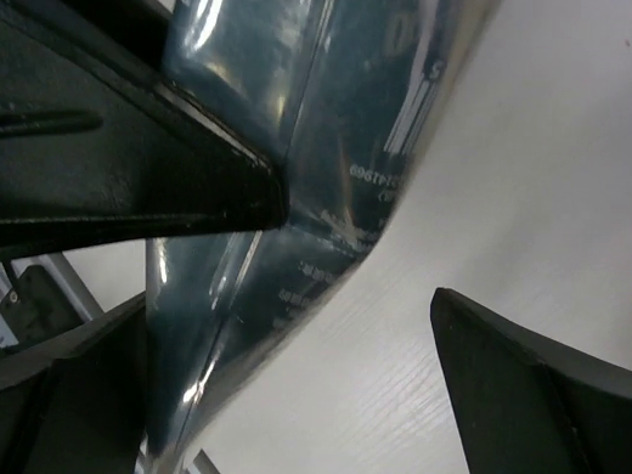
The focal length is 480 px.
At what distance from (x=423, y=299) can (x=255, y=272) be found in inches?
10.19

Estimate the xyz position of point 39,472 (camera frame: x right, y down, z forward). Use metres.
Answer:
(-0.046, 0.039, 0.077)

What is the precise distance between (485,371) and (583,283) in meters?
0.235

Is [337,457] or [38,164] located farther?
[337,457]

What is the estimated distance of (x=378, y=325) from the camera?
13.66 inches

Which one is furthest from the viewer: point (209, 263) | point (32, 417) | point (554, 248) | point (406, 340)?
point (406, 340)

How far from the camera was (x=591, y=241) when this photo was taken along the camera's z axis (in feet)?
0.988

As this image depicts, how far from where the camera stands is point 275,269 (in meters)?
0.094

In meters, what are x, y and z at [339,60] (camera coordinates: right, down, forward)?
(0.004, -0.028, 0.075)

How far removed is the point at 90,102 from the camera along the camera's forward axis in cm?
8.0

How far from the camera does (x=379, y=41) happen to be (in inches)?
2.88

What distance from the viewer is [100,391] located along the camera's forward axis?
100 millimetres

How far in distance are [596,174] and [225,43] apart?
290 millimetres

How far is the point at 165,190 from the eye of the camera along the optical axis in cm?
8.6

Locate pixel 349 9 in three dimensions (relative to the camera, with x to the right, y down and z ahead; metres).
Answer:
(0.005, -0.034, 0.071)

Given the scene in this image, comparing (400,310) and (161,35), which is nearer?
(161,35)

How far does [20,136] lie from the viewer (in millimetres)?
83

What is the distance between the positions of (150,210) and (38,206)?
0.072 feet

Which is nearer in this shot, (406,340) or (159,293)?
(159,293)

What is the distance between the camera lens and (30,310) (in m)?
0.447

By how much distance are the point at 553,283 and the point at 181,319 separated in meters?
0.277

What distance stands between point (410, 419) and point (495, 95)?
0.232 m

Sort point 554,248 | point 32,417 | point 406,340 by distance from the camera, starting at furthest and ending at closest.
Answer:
point 406,340, point 554,248, point 32,417
